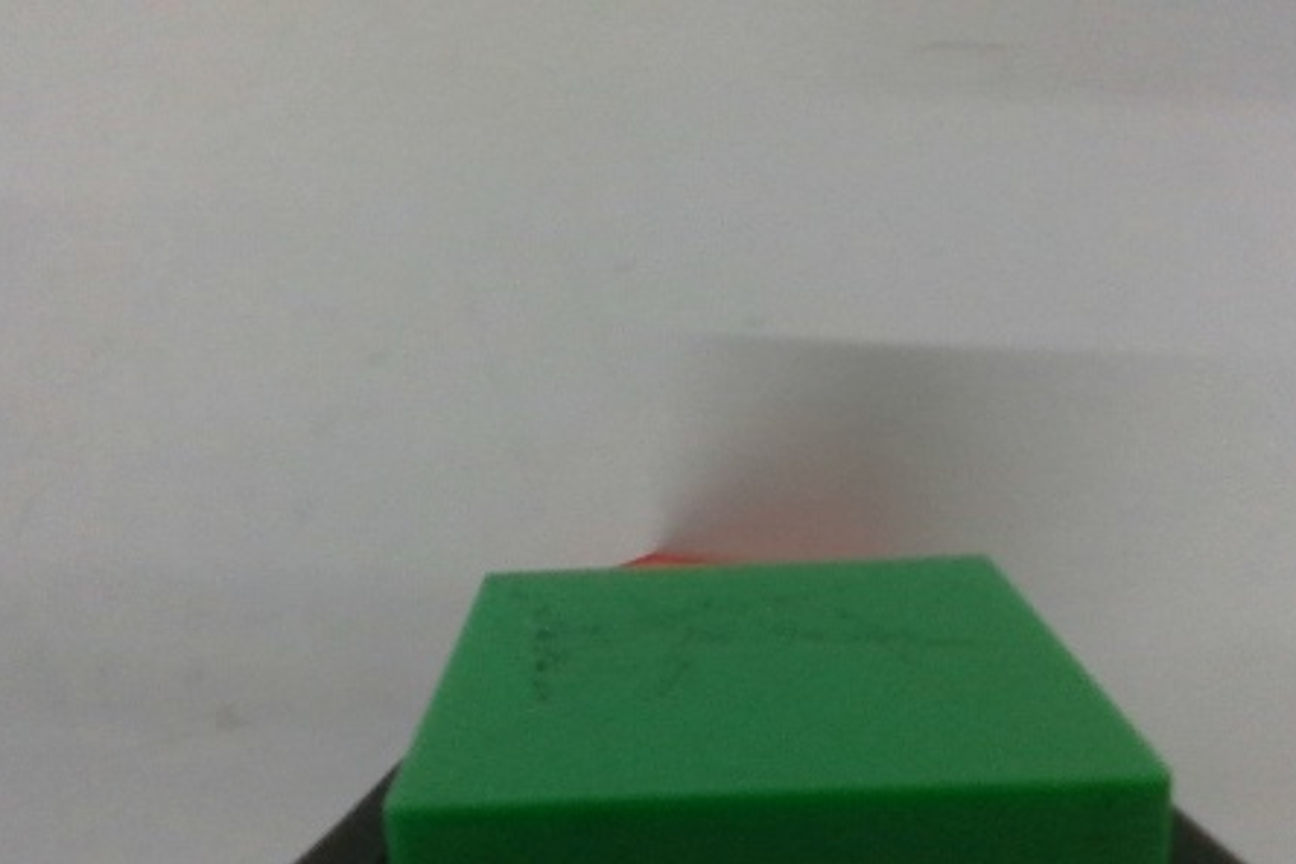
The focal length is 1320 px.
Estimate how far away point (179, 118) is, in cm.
27.9
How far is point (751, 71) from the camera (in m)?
0.267
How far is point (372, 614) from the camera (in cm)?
28.4
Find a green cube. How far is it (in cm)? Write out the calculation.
Location: (777, 789)
Opposite edges: (386, 804), (1169, 804)
Span in pixels = 1169 - 386 = 783 px
Actual span ≈ 5.4 cm
Distance from the camera = focal length × actual span / span in pixels = 1320 × 5.4 / 783 = 9.1 cm
